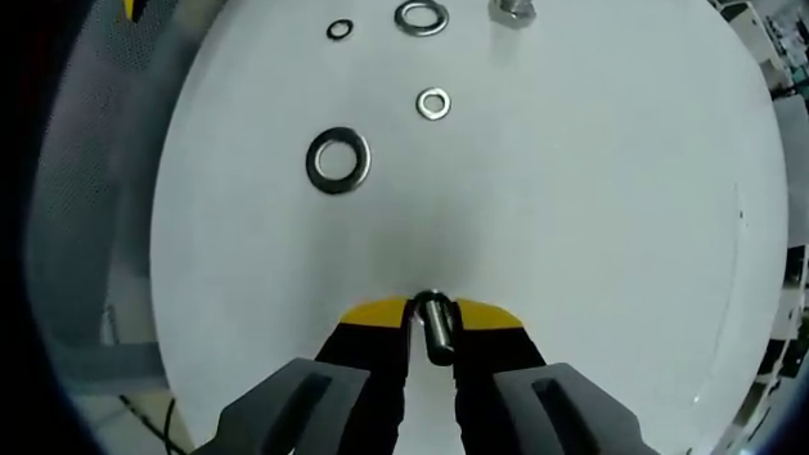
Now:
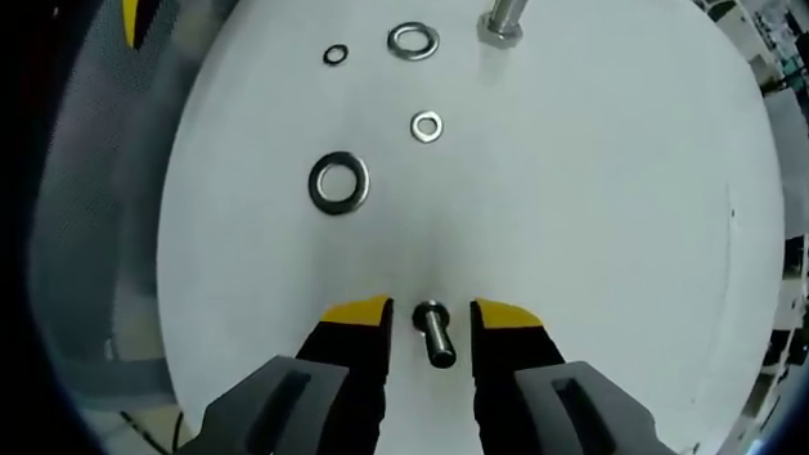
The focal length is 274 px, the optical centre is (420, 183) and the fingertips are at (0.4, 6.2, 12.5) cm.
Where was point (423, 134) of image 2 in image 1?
[430, 111]
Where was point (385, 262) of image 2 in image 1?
[386, 246]
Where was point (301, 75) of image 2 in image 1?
[304, 51]
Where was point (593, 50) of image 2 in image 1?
[607, 37]
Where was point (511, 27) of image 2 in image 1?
[524, 7]
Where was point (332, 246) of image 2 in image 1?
[331, 227]
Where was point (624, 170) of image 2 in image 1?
[636, 161]
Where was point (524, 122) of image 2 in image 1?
[536, 104]
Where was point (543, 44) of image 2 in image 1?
[555, 27]
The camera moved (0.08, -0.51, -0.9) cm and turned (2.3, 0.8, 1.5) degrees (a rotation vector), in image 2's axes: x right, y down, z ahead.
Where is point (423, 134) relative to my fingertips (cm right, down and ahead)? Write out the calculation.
Match in image 1: (430, 111)
Lens distortion: small
With the camera's turn undone = (430, 111) rotated by (-2.3, -0.8, -1.5) degrees = (424, 122)
Shift in y = 122 - 134 = -12 px
Pixels from centre = 122 - 183 = -61 px
Depth = (focal length * move down - pixels from centre * move ahead) / shift = (274 * (-0.51) - (-61) * (-0.9)) / (-12) = (-139.74 - 54.9) / (-12) = -194.64 / (-12) = 16.2 cm
Right of the camera = (x - centre x) * depth / focal length = (423 - 420) * 16.2 / 274 = 0.2 cm
Down from the camera = (y - centre y) * depth / focal length = (134 - 183) * 16.2 / 274 = -2.9 cm
From the fingertips = (right, down, depth) - fingertips = (0.2, -2.9, 16.2) - (0.4, 6.2, 12.5) = (-0.2, -9.1, 3.7) cm
Between the fingers? no
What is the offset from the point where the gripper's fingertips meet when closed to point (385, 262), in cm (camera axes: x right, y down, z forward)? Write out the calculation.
Match in image 1: (386, 246)
Lens distortion: small
With the camera's turn undone = (386, 246) rotated by (-2.3, -0.8, -1.5) degrees = (384, 259)
Shift in y = 259 - 262 = -3 px, too small to triangulate
Depth by eye: about 14.3 cm
Right of the camera: about -1.9 cm
Down from the camera: about 4.3 cm
From the fingertips = (right, down, depth) - fingertips = (-1.9, 4.3, 14.3) - (0.4, 6.2, 12.5) = (-2.3, -1.9, 1.8) cm
Between the fingers? no
